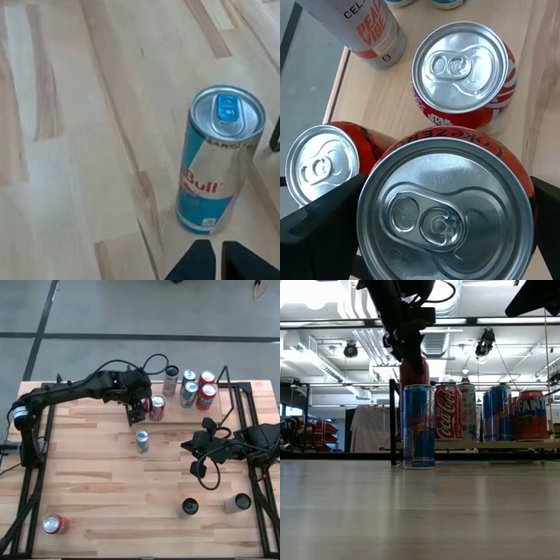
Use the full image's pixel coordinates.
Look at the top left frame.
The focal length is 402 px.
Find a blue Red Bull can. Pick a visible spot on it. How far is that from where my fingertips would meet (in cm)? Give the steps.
Where the fingertips would meet: pixel (225, 260), depth: about 10.9 cm
Blue Red Bull can: pixel (215, 159), depth: about 27.3 cm
Ahead = object depth - fingertip depth = 27.3 - 10.9 = 16.4 cm
Right of the fingertips: about 0.9 cm
Down from the fingertips: about -4.1 cm
Straight-line distance = sqrt(ahead^2 + right^2 + down^2) = sqrt(16.4^2 + 0.9^2 + (-4.1)^2) = 16.9 cm
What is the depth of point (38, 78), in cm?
45.6
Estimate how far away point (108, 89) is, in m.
0.46
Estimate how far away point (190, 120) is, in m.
0.27
